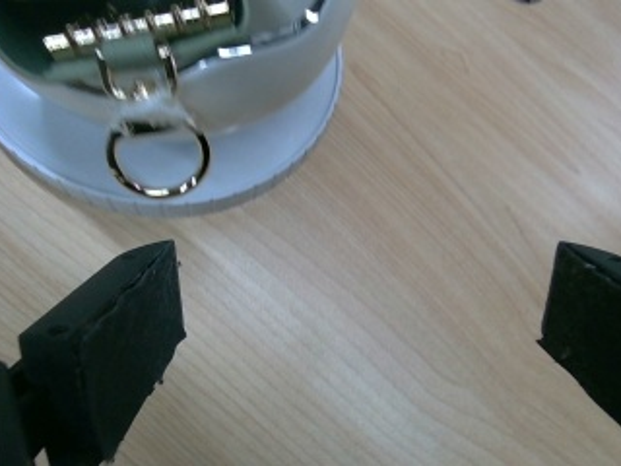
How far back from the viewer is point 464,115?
239 mm

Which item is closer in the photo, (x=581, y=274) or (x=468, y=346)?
(x=581, y=274)

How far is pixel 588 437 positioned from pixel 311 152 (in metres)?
0.197

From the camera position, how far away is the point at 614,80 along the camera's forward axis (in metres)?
0.276

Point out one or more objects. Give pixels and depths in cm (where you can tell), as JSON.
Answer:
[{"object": "gold coil", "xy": [148, 22], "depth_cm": 10.6}, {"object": "gold ring", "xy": [156, 162]}, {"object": "bowl", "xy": [245, 88], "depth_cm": 12.2}]

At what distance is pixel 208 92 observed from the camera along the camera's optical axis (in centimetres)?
11.8

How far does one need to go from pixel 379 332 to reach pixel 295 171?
3.38 inches

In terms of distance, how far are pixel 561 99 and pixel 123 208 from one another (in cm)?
26.1

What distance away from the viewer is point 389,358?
7.52 inches

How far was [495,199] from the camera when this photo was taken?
8.97 inches

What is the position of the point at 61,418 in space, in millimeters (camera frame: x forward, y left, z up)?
(62, 36, -27)

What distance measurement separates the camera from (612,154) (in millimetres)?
257

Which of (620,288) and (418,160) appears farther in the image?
(418,160)

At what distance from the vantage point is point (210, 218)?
0.625 ft

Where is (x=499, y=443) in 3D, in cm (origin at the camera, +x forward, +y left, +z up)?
(19.2, -8.8, -9.8)

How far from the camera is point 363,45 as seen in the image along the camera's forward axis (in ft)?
0.775

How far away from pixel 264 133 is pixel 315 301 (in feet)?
0.261

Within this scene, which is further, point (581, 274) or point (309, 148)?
point (309, 148)
